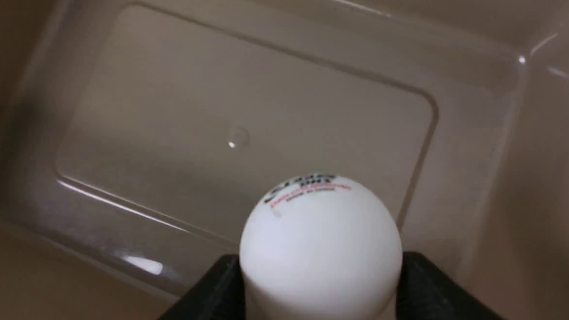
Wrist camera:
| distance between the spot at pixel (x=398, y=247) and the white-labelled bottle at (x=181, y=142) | no white-labelled bottle visible |
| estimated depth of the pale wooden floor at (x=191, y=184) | not visible |
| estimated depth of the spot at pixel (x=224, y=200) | 8.6 inches |
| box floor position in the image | (x=202, y=110) |
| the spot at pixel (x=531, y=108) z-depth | 8.0 inches |
